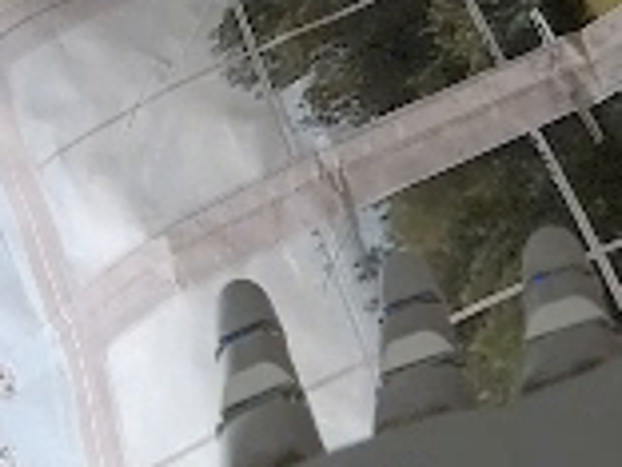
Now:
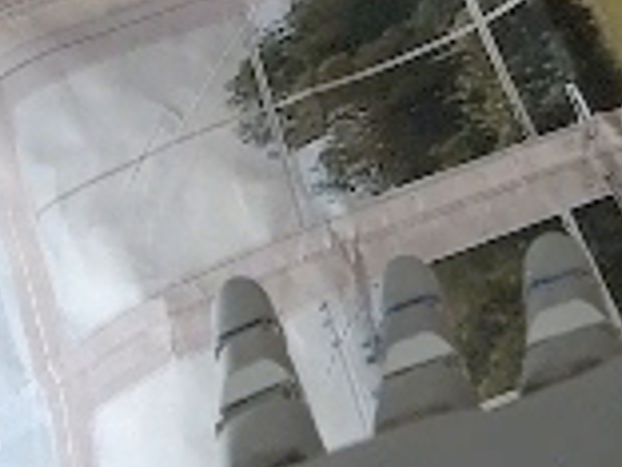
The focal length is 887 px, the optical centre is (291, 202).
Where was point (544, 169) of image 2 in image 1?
[512, 92]
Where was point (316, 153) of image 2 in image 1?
[300, 91]
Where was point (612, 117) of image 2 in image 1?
[574, 39]
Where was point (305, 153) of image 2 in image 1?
[289, 92]
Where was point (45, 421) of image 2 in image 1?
[61, 360]
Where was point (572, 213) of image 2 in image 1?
[540, 130]
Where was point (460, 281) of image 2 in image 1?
[441, 200]
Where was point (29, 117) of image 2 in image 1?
[25, 77]
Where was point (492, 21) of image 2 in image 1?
out of view
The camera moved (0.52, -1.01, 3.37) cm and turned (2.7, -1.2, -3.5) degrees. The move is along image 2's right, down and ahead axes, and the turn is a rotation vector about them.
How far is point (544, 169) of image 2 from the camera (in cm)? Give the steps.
Same point in image 1: (512, 92)
Lens distortion: small, but non-square pixels can throw off triangulation
Depth by eye ≈ 46.8 cm
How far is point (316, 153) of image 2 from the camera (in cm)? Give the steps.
Same point in image 1: (300, 91)
Lens distortion: small, but non-square pixels can throw off triangulation
Depth by eye ≈ 49.9 cm
